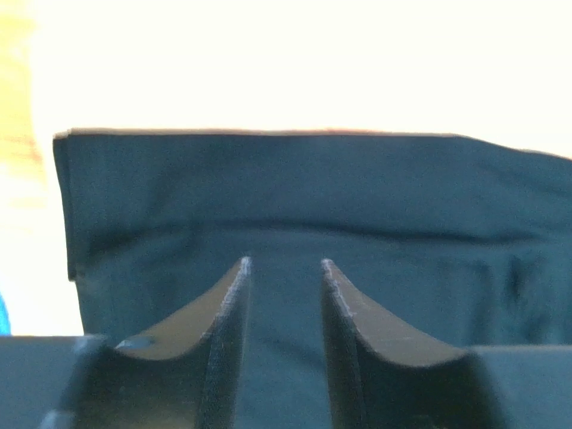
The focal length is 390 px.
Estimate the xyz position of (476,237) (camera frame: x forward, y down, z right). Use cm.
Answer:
(39.1, 2.3, 19.4)

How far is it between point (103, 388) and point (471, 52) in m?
0.392

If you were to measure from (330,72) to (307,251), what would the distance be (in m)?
0.146

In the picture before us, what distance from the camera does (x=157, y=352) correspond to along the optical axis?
0.211ft

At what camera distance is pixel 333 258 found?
344 millimetres

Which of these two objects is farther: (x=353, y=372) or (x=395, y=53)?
(x=395, y=53)

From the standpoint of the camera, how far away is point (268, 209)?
0.309 metres

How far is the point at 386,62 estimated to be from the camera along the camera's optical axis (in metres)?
0.316

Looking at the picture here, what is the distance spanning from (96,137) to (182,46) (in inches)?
3.25

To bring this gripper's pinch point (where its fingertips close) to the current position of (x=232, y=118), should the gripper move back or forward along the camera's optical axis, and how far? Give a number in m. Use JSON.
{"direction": "forward", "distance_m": 0.131}

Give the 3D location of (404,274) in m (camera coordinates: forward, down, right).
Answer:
(0.375, 0.058, 0.115)

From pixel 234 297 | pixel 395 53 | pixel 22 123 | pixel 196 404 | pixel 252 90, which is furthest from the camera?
pixel 395 53

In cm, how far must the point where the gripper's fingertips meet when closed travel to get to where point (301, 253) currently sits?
18.3

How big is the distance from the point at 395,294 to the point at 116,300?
25.0 centimetres

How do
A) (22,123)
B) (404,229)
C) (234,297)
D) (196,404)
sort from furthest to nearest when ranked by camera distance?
(404,229), (22,123), (234,297), (196,404)

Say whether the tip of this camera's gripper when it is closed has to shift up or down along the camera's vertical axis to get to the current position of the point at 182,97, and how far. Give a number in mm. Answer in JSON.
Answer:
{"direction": "up", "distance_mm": 100}

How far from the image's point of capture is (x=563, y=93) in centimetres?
40.0

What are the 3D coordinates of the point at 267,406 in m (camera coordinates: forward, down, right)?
(0.350, 0.176, -0.017)

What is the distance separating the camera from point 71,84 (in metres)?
0.239

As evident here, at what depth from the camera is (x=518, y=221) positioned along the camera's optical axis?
0.407m

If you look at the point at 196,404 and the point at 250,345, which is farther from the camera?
the point at 250,345

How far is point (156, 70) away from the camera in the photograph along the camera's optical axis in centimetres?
25.5

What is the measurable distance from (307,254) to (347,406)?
241 millimetres

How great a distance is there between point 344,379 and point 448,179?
1.028 ft

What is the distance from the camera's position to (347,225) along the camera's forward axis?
1.115 feet

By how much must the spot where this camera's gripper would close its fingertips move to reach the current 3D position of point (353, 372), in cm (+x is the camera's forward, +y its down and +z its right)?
(-6.6, 1.4, 1.5)

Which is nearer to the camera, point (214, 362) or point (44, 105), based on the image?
point (214, 362)
